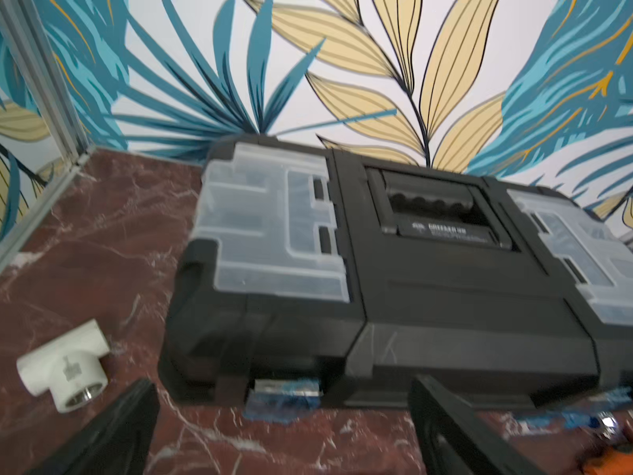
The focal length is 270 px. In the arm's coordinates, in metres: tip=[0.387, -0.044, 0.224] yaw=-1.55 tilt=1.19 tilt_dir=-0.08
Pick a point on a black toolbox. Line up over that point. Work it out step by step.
Black toolbox: pixel (418, 287)
Going straight down, the gripper lands at: (229, 444)
Offset right in the picture ≈ 0.097 m
Offset up in the picture ≈ 0.066 m
Picture right, in the arm's axes = (cos(yaw), sin(yaw)) = (cos(-1.55), sin(-1.55)) = (0.021, -1.000)
Picture up, in the arm's axes = (-sin(yaw), cos(yaw)) = (1.000, 0.021)
Move = offset right × picture right + offset up × picture up = 0.097 × (0.021, -1.000) + 0.066 × (1.000, 0.021) = (0.068, -0.096) m
Target = tip + move = (0.387, -0.044) + (0.068, -0.096) = (0.455, -0.140) m
Distance to move = √(0.068² + (-0.096)²) = 0.118 m
Lined up before moving (within 0.02 m)? 0.118 ≥ 0.02, so no
